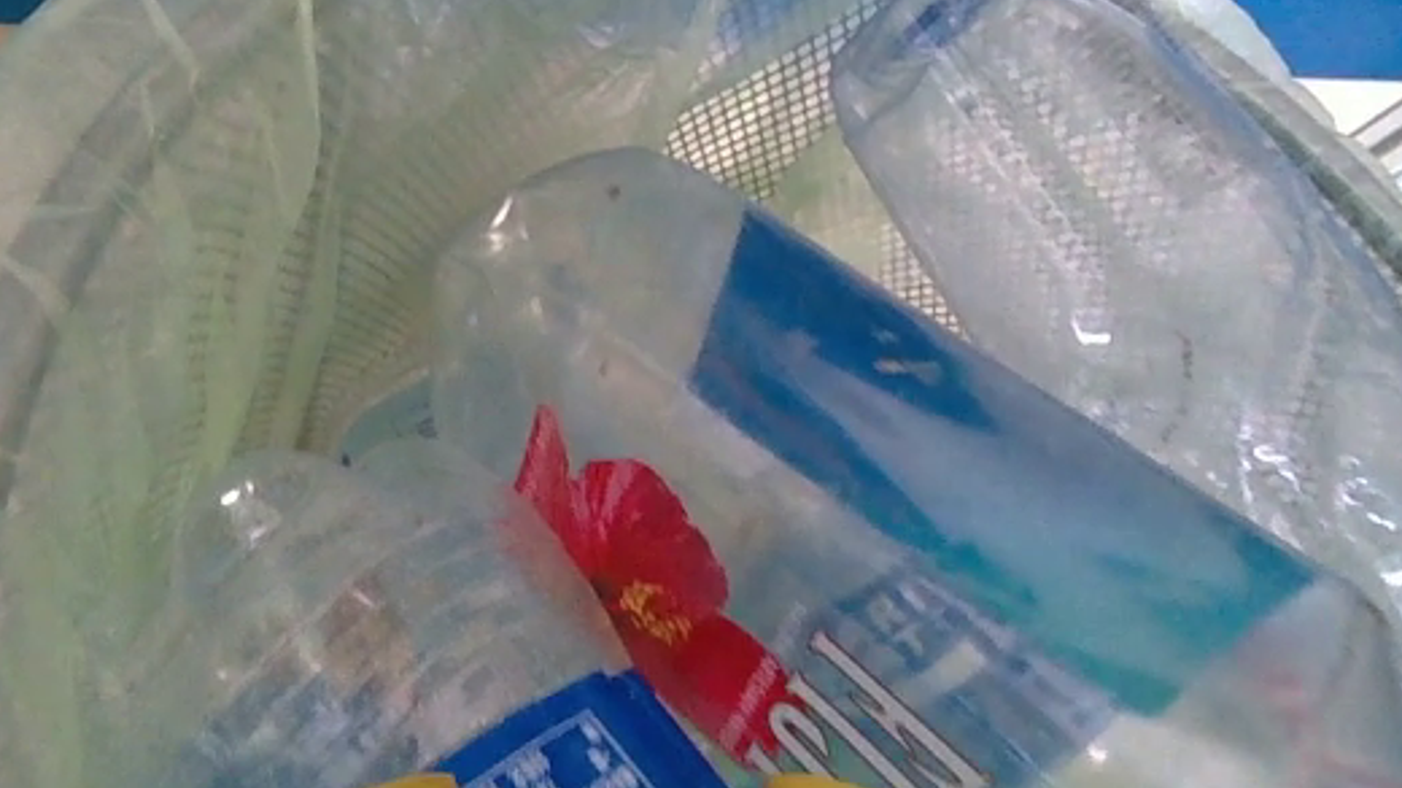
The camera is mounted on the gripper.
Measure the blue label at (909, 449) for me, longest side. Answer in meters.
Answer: ~0.084 m
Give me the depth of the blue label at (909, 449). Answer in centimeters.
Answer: ~15.0 cm
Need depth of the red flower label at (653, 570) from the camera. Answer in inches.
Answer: ~5.8 in
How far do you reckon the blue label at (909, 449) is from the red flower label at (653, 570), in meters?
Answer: ~0.040 m
